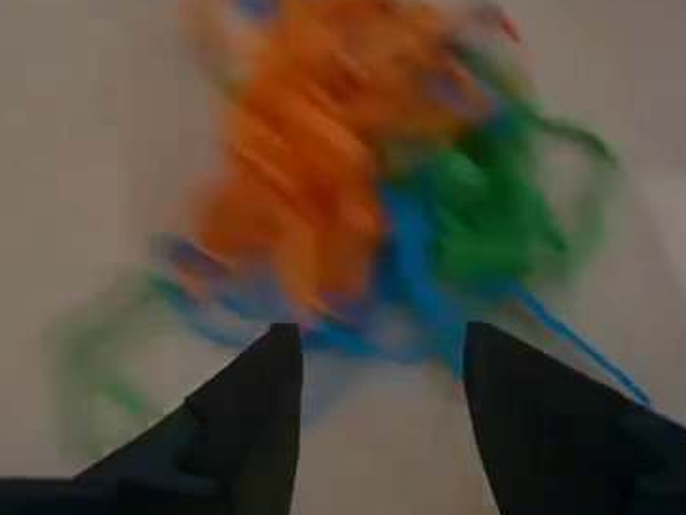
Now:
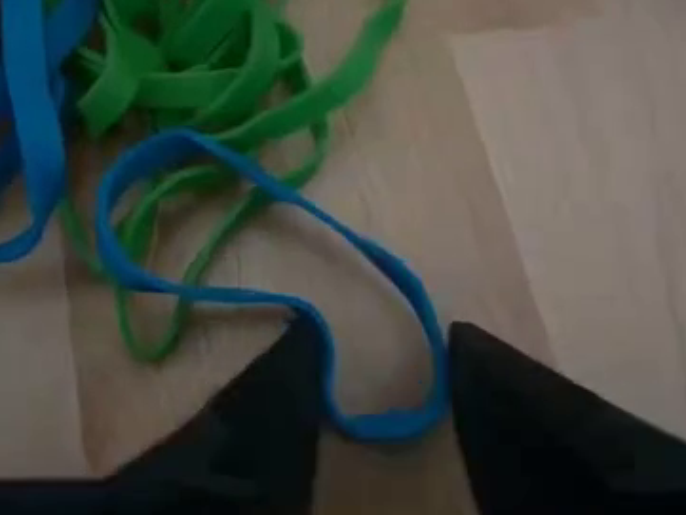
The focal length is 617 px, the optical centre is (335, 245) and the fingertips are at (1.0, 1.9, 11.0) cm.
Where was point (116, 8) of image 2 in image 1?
[451, 211]
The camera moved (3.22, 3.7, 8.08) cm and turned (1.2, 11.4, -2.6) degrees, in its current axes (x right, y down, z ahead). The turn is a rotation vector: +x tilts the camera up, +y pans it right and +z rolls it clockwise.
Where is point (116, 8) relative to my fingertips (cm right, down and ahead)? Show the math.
Same point in image 1: (451, 211)
Lens distortion: small
Corrected for the turn = (451, 211) rotated by (-1.2, -11.4, 2.6) degrees = (328, 227)
Shift in y = 227 - 8 = 219 px
Pixels from centre = 227 - 245 = -18 px
Depth = (focal length * move down - pixels from centre * move ahead) / shift = (617 * 3.7 - (-18) * 8.08) / 219 = (2282.9 - (-145.44)) / 219 = 2428.34 / 219 = 11.1 cm
Right of the camera = (x - centre x) * depth / focal length = (116 - 335) * 11.1 / 617 = -3.9 cm
Down from the camera = (y - centre y) * depth / focal length = (8 - 245) * 11.1 / 617 = -4.3 cm
From the fingertips = (right, down, depth) - fingertips = (-3.9, -4.3, 11.1) - (1.0, 1.9, 11.0) = (-4.9, -6.2, 0.1) cm
Would the fingertips close on that exact spot? no
